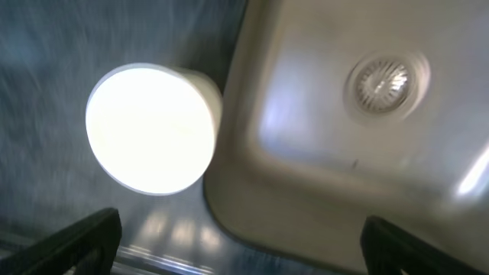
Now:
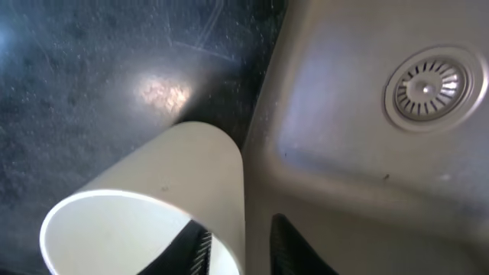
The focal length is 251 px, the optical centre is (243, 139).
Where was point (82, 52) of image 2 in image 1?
[110, 25]
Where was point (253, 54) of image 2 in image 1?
[227, 25]
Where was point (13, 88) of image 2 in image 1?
[56, 55]
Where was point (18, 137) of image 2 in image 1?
[53, 94]
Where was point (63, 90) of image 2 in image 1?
[93, 54]
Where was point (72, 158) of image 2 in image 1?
hidden
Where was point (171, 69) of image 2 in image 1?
[172, 37]
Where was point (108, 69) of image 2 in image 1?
[128, 37]
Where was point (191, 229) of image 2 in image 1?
on the gripper
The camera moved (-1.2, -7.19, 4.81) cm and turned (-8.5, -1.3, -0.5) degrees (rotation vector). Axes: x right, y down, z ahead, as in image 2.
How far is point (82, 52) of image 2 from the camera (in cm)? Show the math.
Same point in image 1: (110, 25)
Lens distortion: small
Without the rotation = (110, 25) rotated by (8.5, 1.3, 0.5) degrees = (108, -23)
Disparity in y = -23 − 52 = -75 px
Pixels from centre = -23 − 139 = -162 px
Depth = (focal length × move down − pixels from centre × move ahead) / disparity = (251 × (-7.19) − (-162) × 4.81) / (-75) = (-1804.69 − (-779.22)) / (-75) = -1025.47 / (-75) = 13.7 cm
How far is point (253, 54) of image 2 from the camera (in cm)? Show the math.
Same point in image 1: (227, 25)
Lens distortion: small
Without the rotation = (227, 25) rotated by (8.5, 1.3, 0.5) degrees = (233, -23)
Disparity in y = -23 − 54 = -77 px
Pixels from centre = -23 − 139 = -162 px
Depth = (focal length × move down − pixels from centre × move ahead) / disparity = (251 × (-7.19) − (-162) × 4.81) / (-77) = (-1804.69 − (-779.22)) / (-77) = -1025.47 / (-77) = 13.3 cm
